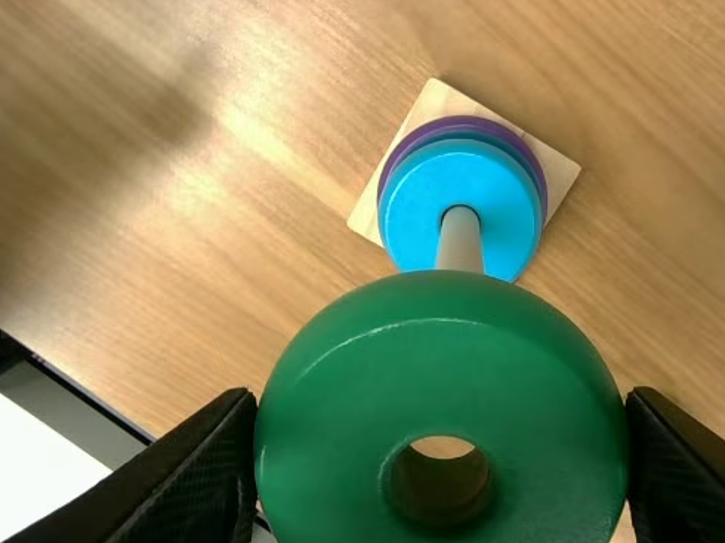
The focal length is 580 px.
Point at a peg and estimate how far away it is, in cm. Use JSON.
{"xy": [459, 241], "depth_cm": 17.9}
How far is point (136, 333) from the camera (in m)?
0.318
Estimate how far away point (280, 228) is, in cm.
30.3
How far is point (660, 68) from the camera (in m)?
0.281
